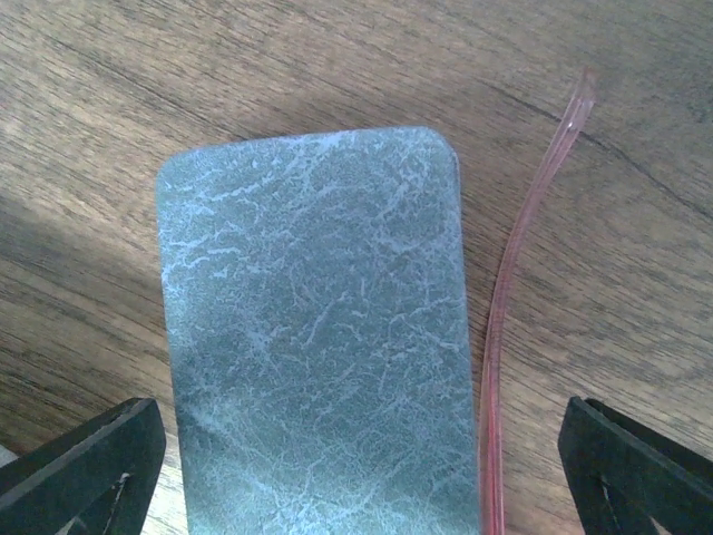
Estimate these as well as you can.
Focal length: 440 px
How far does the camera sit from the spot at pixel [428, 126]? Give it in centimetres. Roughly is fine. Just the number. 12
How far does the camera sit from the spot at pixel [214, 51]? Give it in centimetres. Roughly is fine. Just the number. 12
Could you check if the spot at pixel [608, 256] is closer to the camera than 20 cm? yes
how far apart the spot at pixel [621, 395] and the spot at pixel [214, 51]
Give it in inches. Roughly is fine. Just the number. 6
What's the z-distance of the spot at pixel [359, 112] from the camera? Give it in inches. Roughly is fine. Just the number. 5
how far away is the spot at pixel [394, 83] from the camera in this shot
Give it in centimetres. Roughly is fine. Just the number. 12
